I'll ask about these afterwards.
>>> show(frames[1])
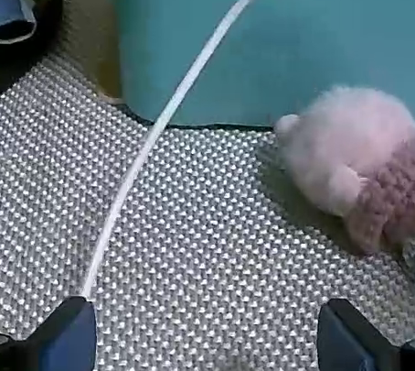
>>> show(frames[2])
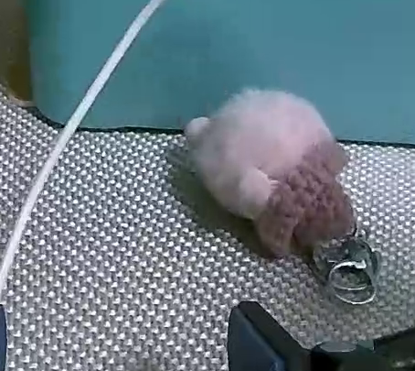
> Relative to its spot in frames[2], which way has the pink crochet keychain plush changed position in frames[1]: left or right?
Right
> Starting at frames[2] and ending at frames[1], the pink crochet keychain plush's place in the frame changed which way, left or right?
Right
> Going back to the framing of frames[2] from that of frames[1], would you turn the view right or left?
Right
